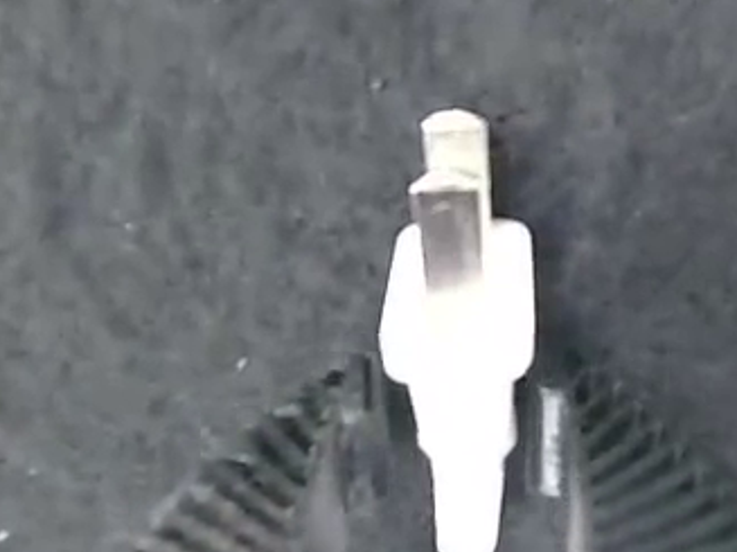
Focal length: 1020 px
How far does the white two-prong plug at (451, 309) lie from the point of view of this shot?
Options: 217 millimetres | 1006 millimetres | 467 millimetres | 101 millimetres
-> 101 millimetres
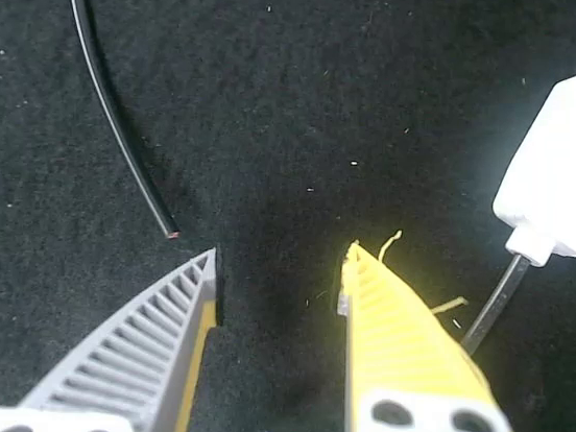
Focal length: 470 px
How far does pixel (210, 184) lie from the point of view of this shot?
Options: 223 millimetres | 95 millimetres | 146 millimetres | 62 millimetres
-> 146 millimetres
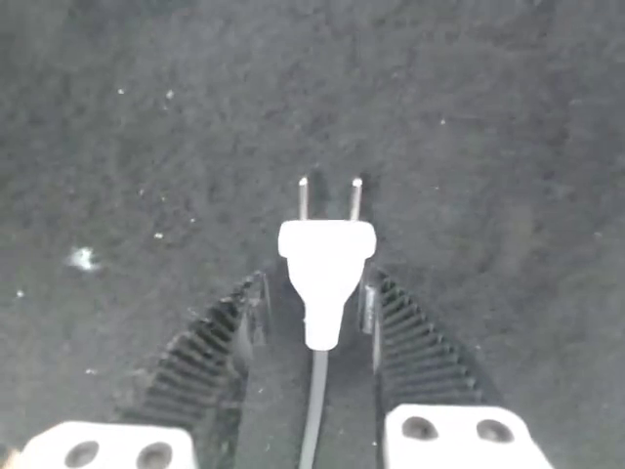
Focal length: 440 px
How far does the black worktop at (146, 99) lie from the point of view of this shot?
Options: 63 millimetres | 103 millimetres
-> 103 millimetres
